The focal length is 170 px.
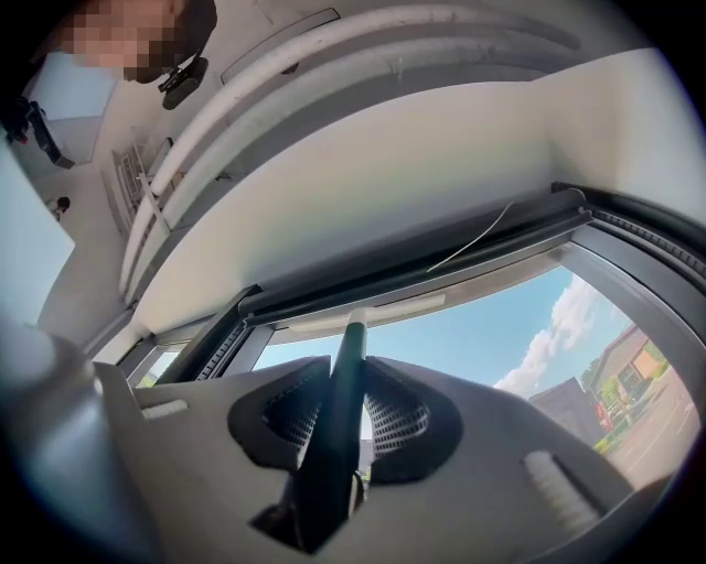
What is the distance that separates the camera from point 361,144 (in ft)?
0.836

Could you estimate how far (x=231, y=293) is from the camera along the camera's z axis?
47.2cm

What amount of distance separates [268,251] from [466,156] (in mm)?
474

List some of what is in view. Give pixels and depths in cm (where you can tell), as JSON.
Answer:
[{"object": "dark handle", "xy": [342, 398], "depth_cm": 9.1}, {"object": "pale blade", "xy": [365, 317]}, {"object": "thin cable", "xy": [473, 241]}]

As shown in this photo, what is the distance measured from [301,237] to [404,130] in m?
0.295

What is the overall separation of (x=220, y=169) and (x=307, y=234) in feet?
1.817

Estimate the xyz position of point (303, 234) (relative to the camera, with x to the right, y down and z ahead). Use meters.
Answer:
(-0.104, -0.097, 0.352)

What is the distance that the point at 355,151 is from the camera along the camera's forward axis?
26.2 cm

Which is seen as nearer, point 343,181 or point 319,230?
point 343,181

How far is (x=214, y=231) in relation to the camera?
37.0cm

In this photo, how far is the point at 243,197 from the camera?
32.2 centimetres

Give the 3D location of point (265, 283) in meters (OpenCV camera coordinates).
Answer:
(-0.239, 0.016, 0.433)

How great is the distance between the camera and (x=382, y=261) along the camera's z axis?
0.851 feet

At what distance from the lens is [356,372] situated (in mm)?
105

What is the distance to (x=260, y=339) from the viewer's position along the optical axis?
344 millimetres

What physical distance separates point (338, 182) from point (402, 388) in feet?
1.078

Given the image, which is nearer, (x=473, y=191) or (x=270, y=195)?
(x=473, y=191)

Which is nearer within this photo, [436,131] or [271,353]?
[436,131]
